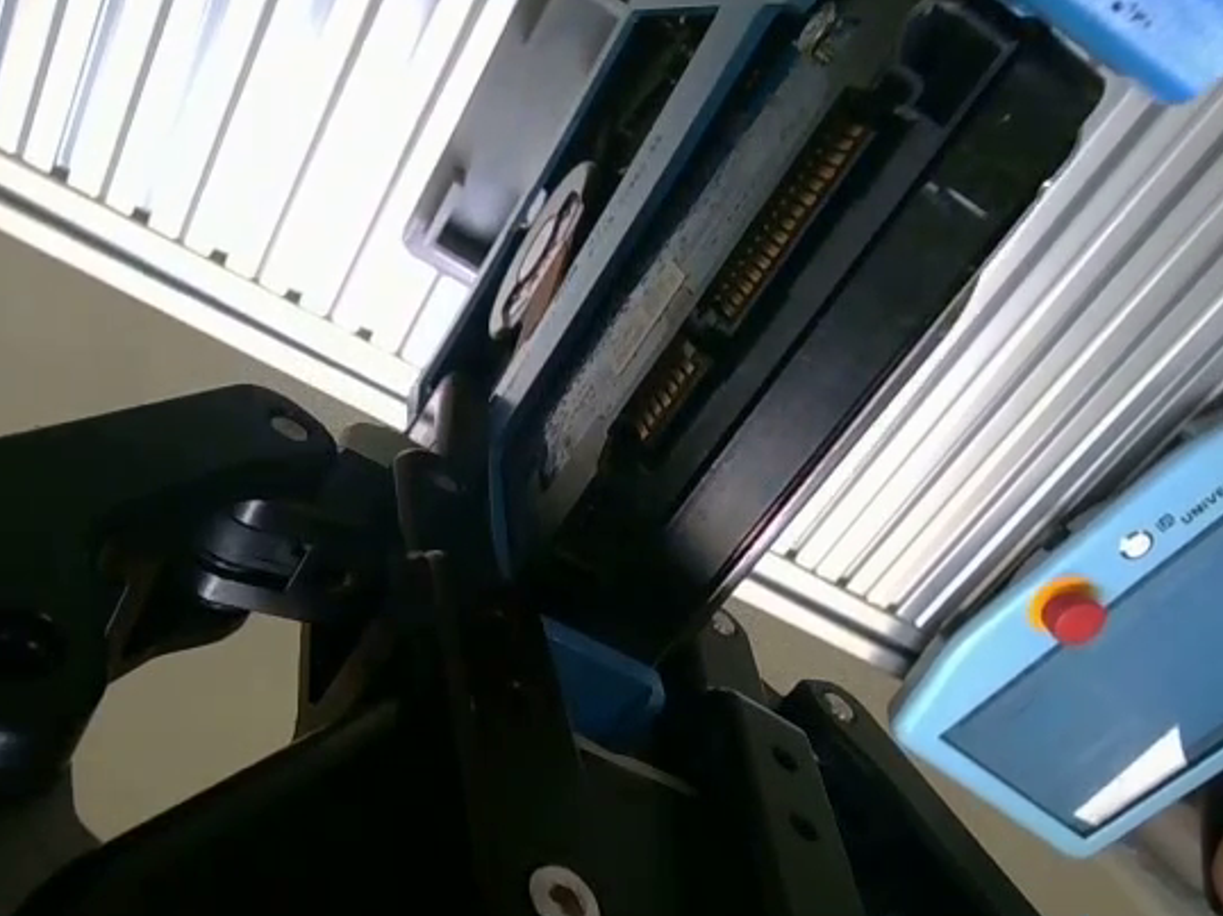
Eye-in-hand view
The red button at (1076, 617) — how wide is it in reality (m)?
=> About 0.032m
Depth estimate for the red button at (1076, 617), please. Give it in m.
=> About 0.479m
